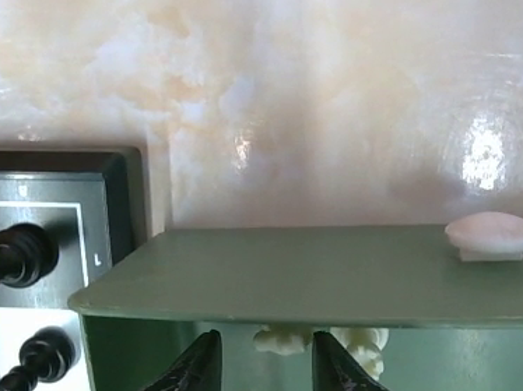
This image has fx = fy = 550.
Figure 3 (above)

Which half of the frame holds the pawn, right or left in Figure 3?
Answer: Left.
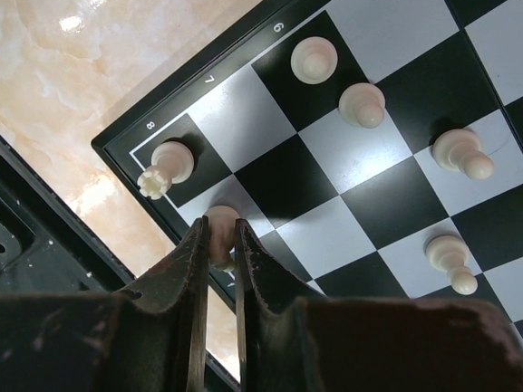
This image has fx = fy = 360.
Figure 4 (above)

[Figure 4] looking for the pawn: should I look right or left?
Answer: Right.
